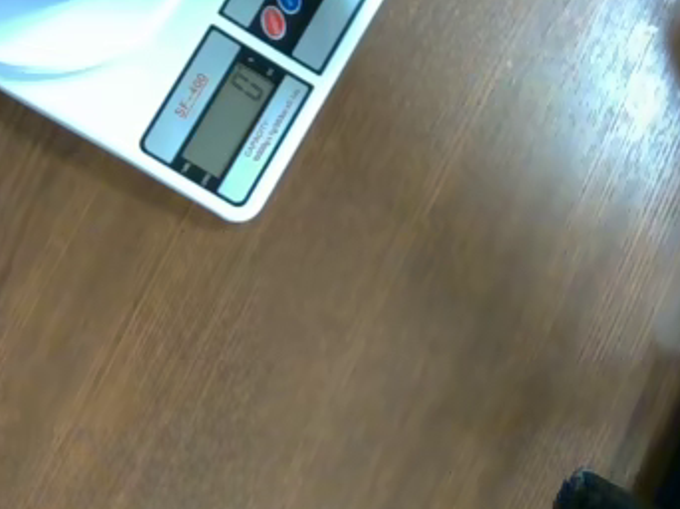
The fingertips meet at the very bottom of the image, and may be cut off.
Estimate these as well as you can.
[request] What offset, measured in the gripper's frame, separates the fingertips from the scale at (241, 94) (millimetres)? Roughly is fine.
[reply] left: 9 mm, then up: 15 mm, then forward: 234 mm
